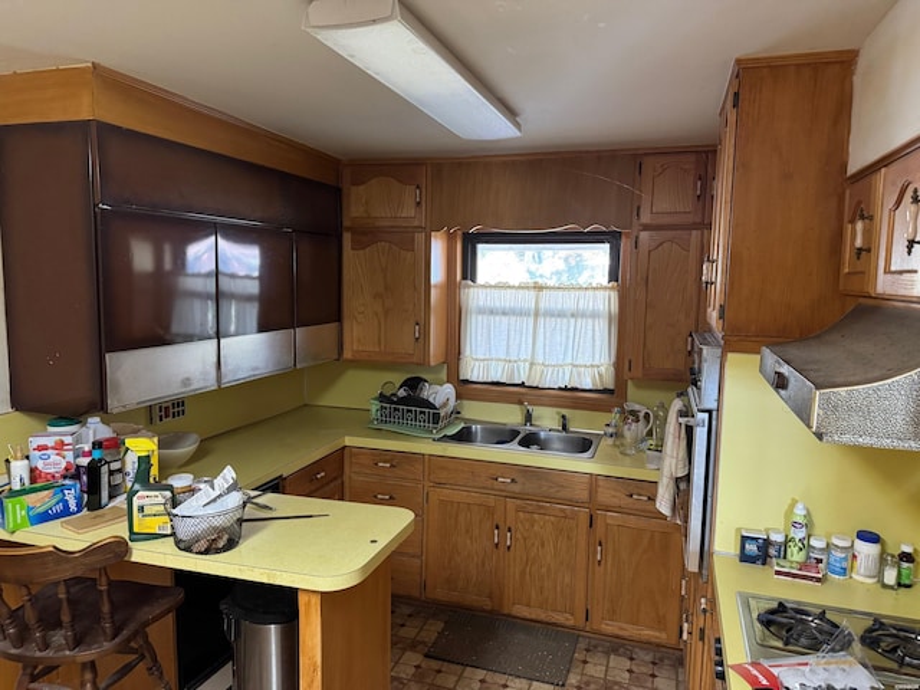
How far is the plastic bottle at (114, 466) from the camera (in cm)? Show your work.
Edges: (110, 436), (118, 496)
Real size ≈ 20.0 cm
Size in the image = √((118 − 110)² + (496 − 436)²) = 61 px
Focal length ≈ 630 px
Distance = focal length × real size / size in the image = 630 × 20.0 / 61 = 206.6 cm
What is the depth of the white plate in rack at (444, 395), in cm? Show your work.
Edges: (447, 382), (447, 412)
Real size ≈ 16.7 cm
Size in the image = 412 − 382 = 30 px
Distance = focal length × real size / size in the image = 630 × 16.7 / 30 = 350.7 cm
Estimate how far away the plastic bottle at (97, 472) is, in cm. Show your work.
Edges: (98, 441), (98, 510)
Real size ≈ 22.1 cm
Size in the image = 510 − 441 = 69 px
Distance = focal length × real size / size in the image = 630 × 22.1 / 69 = 201.8 cm
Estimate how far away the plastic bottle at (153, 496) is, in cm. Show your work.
Edges: (147, 454), (150, 540)
Real size ≈ 24.5 cm
Size in the image = √((150 − 147)² + (540 − 454)²) = 86 px
Distance = focal length × real size / size in the image = 630 × 24.5 / 86 = 179.5 cm
